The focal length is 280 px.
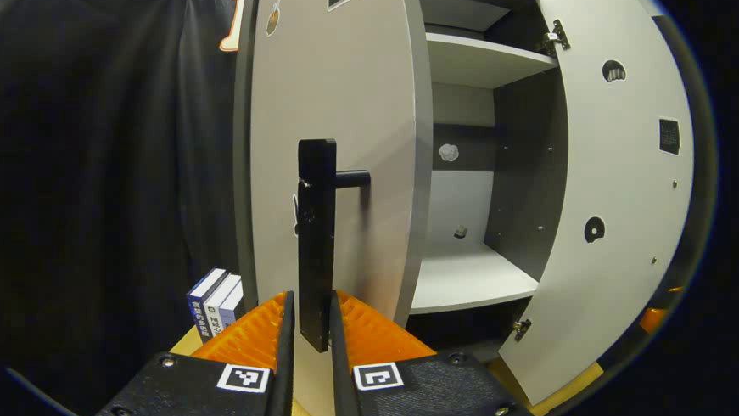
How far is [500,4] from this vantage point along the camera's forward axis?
34.5 centimetres

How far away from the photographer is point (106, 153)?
1.256 feet

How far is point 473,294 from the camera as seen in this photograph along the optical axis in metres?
0.437

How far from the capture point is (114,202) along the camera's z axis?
1.440 ft

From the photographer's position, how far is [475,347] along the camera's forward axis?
0.466 metres

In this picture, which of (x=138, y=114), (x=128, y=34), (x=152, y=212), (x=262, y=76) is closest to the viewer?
(x=262, y=76)

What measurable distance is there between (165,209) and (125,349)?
0.530 meters

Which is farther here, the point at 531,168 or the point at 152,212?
the point at 152,212

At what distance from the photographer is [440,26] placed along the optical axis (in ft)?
1.638

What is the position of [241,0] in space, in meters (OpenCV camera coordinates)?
(-0.354, -0.719, 0.526)

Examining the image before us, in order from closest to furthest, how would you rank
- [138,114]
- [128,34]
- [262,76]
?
[262,76] → [128,34] → [138,114]

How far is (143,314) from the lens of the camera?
0.539 metres

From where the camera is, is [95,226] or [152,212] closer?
[95,226]

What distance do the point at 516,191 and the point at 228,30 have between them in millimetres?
925

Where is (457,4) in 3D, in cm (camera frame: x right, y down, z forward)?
(21.3, -44.2, 38.1)

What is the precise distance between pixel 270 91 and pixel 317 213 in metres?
0.193

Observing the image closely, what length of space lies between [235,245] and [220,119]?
45.2cm

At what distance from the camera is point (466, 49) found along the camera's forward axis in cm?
33.2

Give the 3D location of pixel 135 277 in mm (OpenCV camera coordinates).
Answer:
(-620, 252, 522)

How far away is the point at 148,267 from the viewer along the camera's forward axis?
0.582m

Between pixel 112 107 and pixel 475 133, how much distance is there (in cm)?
86.4

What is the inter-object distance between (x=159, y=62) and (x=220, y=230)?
2.081ft

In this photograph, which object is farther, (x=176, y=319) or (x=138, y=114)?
(x=176, y=319)
